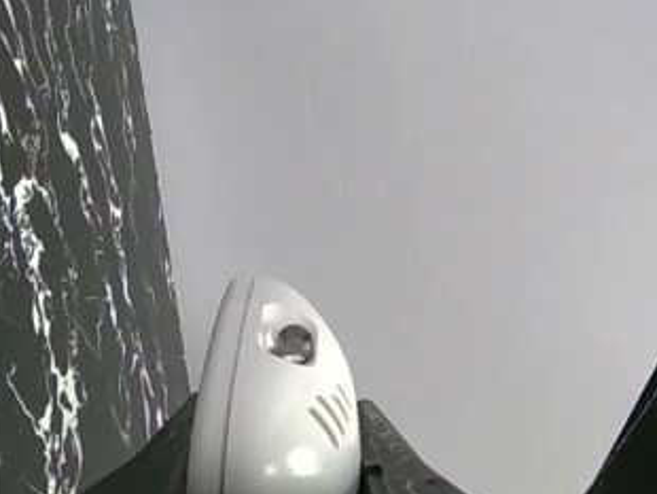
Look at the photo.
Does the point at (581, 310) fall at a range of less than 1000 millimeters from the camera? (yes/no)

yes

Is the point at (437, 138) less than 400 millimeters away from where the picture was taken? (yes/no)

no

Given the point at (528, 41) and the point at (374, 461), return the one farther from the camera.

the point at (528, 41)

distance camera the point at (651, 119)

716 millimeters

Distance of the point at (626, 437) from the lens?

174 millimeters

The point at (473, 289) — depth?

739 millimeters

